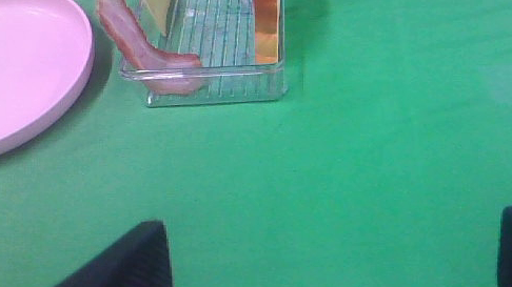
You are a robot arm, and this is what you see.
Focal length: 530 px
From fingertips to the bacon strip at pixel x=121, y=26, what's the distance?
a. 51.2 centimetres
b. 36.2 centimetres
b
